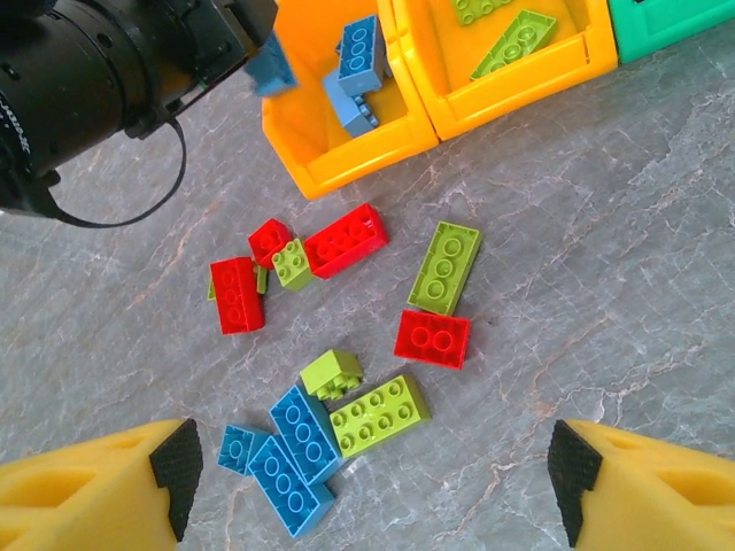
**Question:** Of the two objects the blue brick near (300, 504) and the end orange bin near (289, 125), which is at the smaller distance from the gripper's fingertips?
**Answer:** the blue brick

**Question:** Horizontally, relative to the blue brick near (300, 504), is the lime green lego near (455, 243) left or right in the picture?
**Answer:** right

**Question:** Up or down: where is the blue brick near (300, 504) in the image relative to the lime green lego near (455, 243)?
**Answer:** down

